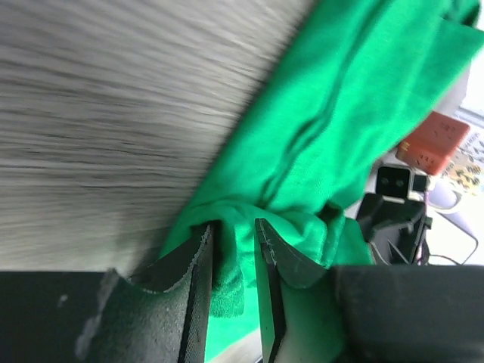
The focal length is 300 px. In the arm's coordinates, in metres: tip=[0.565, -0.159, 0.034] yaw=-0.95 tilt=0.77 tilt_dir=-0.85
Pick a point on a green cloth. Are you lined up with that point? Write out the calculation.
Green cloth: at (368, 64)
Going straight down, the gripper lands at: (236, 219)
Offset right in the image ~ 0.095 m
Offset up in the image ~ 0.051 m
Image right, in the arm's axes = (cos(yaw), sin(yaw)) = (cos(-0.95), sin(-0.95)) = (0.582, -0.813)
Image up, in the arm's axes = (-sin(yaw), cos(yaw)) = (0.813, 0.582)
Move = offset right * image right + offset up * image up = 0.095 * (0.582, -0.813) + 0.051 * (0.813, 0.582) = (0.097, -0.048) m
Target = tip + move = (0.565, -0.159) + (0.097, -0.048) = (0.662, -0.207) m
Length of the move = sqrt(0.097**2 + (-0.048)**2) = 0.108 m
Lined up (within 0.02 m)? 0.108 >= 0.02, so no
